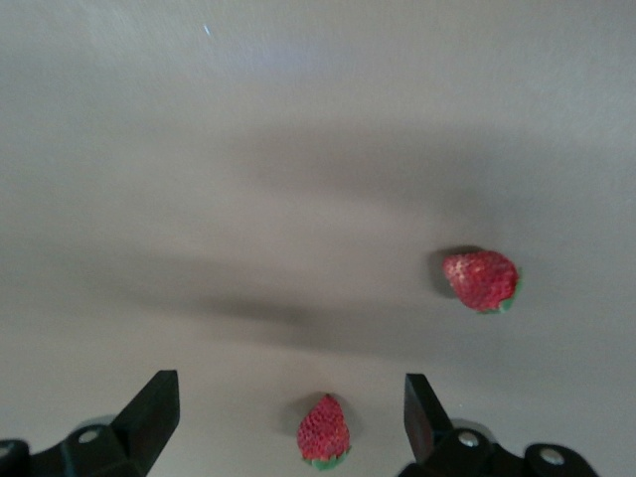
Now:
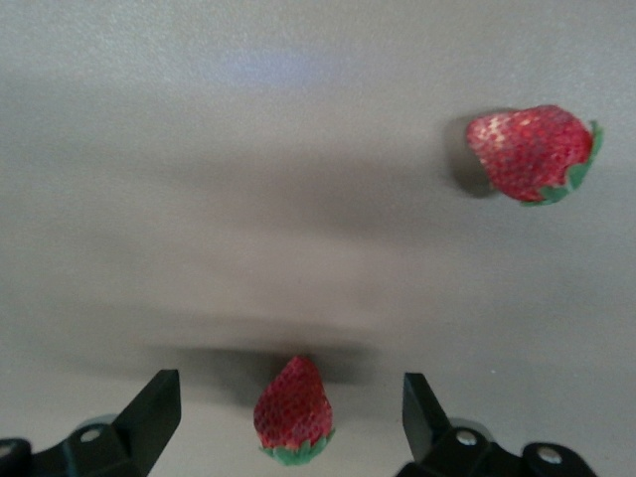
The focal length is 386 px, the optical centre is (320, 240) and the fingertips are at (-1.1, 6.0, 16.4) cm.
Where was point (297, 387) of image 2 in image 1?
[327, 420]
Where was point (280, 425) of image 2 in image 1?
[316, 446]
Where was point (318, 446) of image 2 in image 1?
[341, 458]
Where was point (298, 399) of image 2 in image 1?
[328, 428]
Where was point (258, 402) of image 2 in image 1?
[300, 430]
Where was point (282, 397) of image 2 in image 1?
[317, 427]
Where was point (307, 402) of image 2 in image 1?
[334, 430]
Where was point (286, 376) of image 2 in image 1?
[319, 412]
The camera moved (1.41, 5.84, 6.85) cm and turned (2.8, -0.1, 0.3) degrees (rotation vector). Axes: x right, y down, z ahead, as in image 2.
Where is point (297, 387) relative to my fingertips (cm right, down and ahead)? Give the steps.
In image 1: (327, 420)
Lens distortion: small
Without the rotation = (327, 420) rotated by (-2.8, 0.1, -0.3) degrees = (329, 443)
Parallax in y = 443 - 387 = 56 px
Pixels from centre = 443 - 240 = 203 px
Depth = (focal length * move down - pixels from centre * move ahead) / parallax = (386 * 5.84 - 203 * 6.85) / 56 = (2254.24 - 1390.55) / 56 = 863.69 / 56 = 15.4 cm
Right of the camera = (x - centre x) * depth / focal length = (297 - 320) * 15.4 / 386 = -0.9 cm
Down from the camera = (y - centre y) * depth / focal length = (387 - 240) * 15.4 / 386 = 5.9 cm
From the fingertips = (right, down, depth) - fingertips = (-0.9, 5.9, 15.4) - (-1.1, 6.0, 16.4) = (0.2, -0.1, -1.0) cm
Between the fingers? yes
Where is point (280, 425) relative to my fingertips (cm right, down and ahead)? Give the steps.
In image 1: (316, 446)
Lens distortion: small
Without the rotation = (316, 446) rotated by (-2.8, 0.1, -0.3) degrees = (318, 471)
Parallax in y = 471 - 425 = 46 px
Pixels from centre = 471 - 240 = 231 px
Depth = (focal length * move down - pixels from centre * move ahead) / parallax = (386 * 5.84 - 231 * 6.85) / 46 = (2254.24 - 1582.35) / 46 = 671.89 / 46 = 14.6 cm
Right of the camera = (x - centre x) * depth / focal length = (280 - 320) * 14.6 / 386 = -1.5 cm
Down from the camera = (y - centre y) * depth / focal length = (425 - 240) * 14.6 / 386 = 7.0 cm
From the fingertips = (right, down, depth) - fingertips = (-1.5, 7.0, 14.6) - (-1.1, 6.0, 16.4) = (-0.4, 1.0, -1.8) cm
Between the fingers? yes
